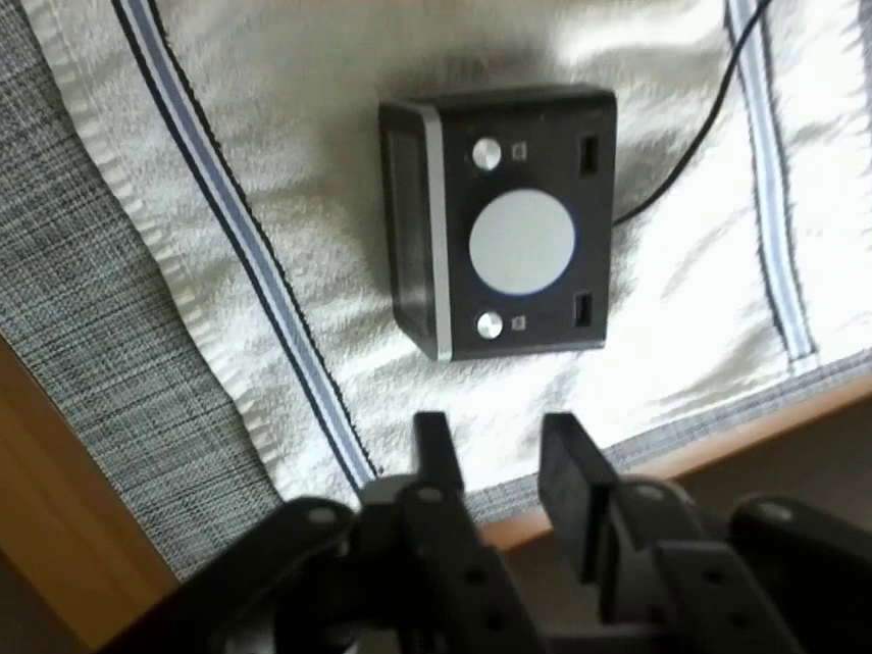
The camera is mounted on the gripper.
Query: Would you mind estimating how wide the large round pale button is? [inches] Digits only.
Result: 1.6
